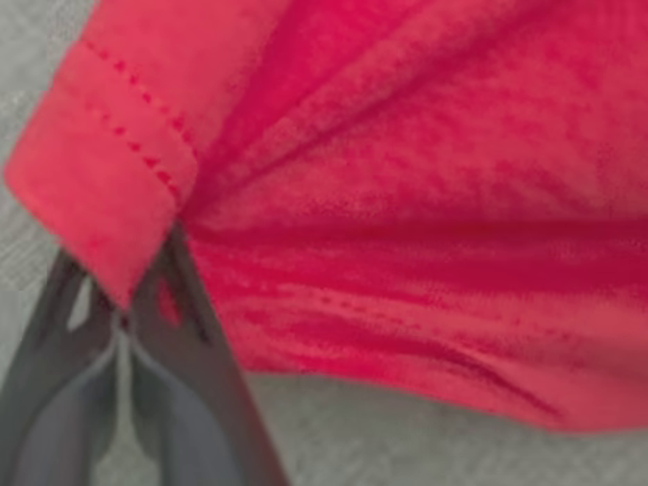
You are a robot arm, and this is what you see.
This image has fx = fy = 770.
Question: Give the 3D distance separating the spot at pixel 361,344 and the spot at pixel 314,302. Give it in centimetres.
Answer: 1.0 cm.

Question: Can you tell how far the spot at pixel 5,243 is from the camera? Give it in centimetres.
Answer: 12.6 cm.

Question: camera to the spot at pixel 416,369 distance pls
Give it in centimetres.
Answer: 12.3 cm.

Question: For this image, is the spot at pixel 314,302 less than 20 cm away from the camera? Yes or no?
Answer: Yes.

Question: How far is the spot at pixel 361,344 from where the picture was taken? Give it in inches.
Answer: 4.9 in.

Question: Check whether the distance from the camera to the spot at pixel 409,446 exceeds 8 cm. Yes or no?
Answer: Yes.

